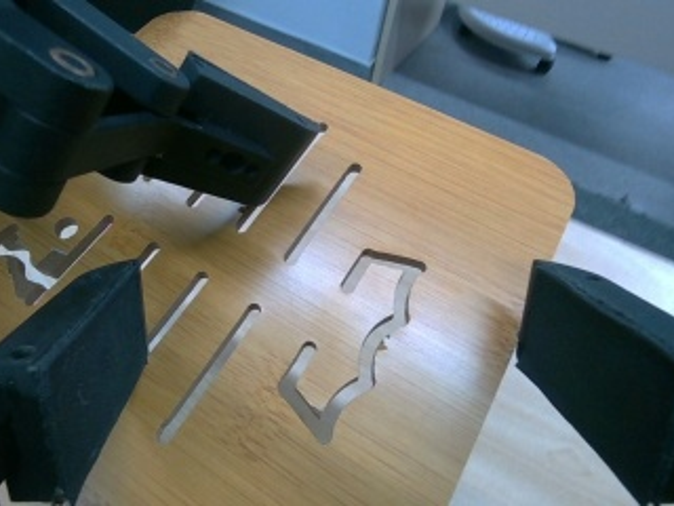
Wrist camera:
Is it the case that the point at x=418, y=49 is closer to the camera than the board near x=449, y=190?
no
